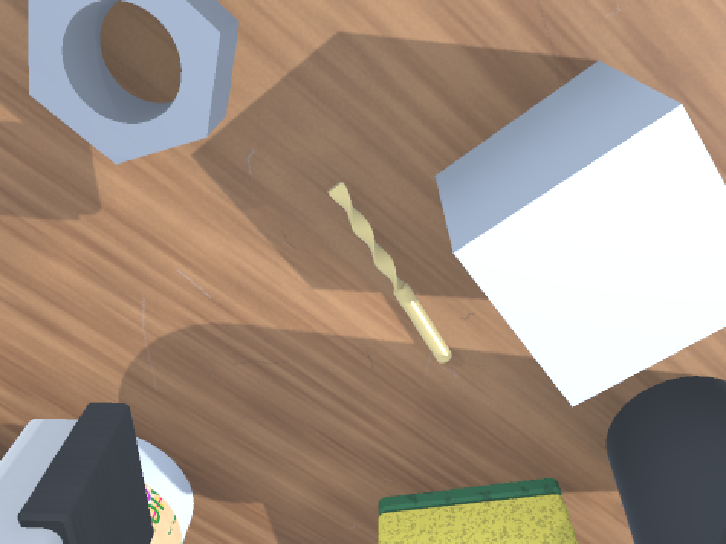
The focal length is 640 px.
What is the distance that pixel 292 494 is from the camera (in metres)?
0.217

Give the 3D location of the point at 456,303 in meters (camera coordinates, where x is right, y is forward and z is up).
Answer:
(0.026, 0.181, -0.009)

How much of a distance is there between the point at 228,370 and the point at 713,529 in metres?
0.133

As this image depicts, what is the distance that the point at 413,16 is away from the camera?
0.147 m

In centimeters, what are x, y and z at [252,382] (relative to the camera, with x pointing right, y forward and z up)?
(-3.4, 19.6, -3.4)

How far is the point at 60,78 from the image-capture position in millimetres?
135

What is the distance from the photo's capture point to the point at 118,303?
7.24 inches

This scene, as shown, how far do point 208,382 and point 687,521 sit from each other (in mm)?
135

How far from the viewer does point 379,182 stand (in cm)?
16.6

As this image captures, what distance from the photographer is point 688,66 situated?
0.495 ft

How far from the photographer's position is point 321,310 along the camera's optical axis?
0.183m

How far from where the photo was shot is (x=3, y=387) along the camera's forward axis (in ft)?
0.652

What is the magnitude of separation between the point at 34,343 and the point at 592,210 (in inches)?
6.38
